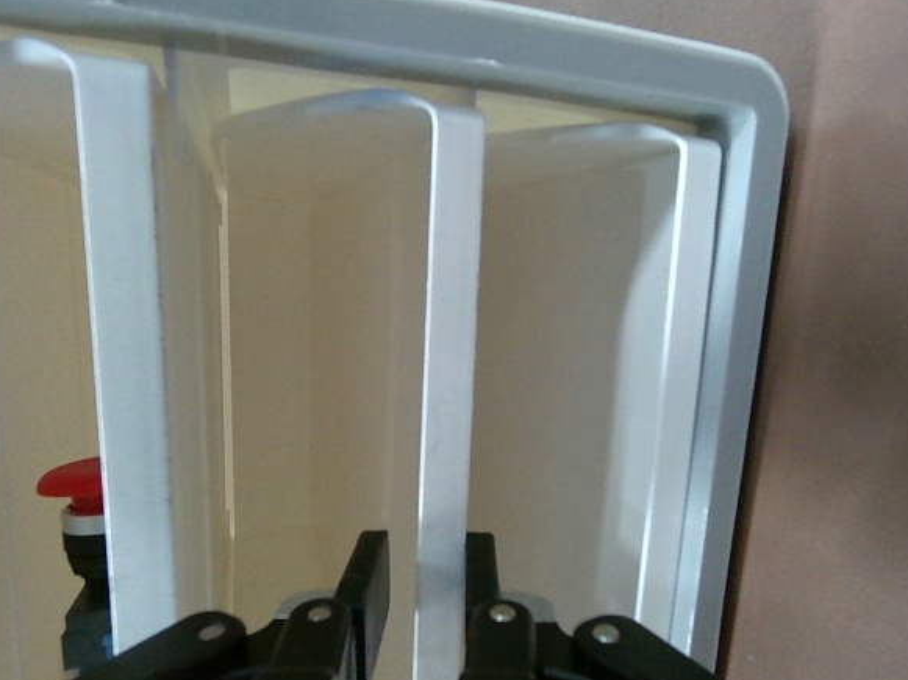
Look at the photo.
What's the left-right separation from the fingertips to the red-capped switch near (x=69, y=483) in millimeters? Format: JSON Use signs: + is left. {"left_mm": 96}
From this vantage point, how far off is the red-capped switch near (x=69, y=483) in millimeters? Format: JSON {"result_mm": 163}
